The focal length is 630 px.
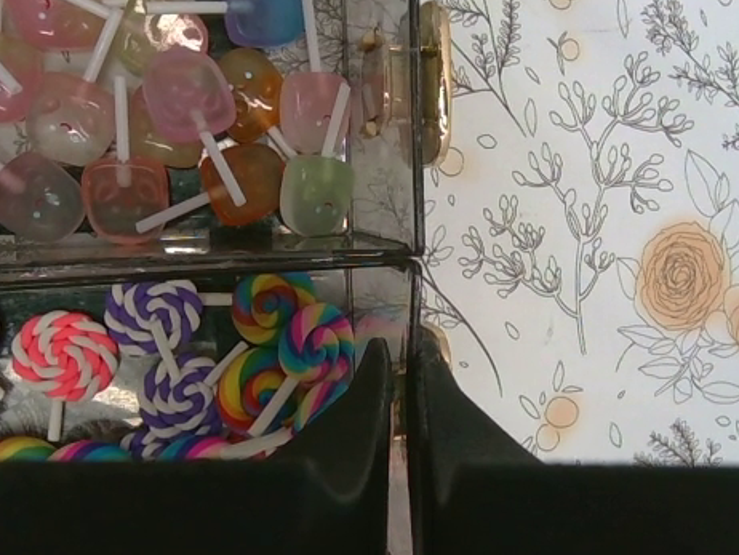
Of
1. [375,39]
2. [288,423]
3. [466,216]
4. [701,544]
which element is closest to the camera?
[701,544]

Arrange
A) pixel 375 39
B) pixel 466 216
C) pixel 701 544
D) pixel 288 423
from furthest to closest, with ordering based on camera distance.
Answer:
pixel 466 216 → pixel 288 423 → pixel 375 39 → pixel 701 544

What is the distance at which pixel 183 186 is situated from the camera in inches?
6.41

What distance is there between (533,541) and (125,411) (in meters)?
0.157

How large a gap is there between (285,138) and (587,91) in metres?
0.105

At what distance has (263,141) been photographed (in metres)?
0.159

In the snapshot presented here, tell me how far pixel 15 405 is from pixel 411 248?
111 mm

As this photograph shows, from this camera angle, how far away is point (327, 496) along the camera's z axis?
0.041m

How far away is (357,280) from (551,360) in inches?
3.14

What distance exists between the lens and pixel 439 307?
0.650 ft

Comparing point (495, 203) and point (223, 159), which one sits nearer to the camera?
point (223, 159)

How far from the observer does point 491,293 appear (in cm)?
20.2

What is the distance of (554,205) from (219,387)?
11.8 centimetres

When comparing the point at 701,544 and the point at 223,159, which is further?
the point at 223,159

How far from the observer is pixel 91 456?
0.163m

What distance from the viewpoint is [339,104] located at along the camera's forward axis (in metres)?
0.157

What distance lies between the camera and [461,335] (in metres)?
0.201

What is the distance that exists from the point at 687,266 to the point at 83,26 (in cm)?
20.0

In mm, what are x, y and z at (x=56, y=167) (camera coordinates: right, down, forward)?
(-75, -27, 156)

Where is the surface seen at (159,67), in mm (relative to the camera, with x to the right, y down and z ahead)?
(-49, -49, 150)

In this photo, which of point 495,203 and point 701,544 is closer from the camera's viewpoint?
point 701,544

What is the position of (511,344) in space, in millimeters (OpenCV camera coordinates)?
(47, 22, 205)

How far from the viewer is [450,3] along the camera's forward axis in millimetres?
188
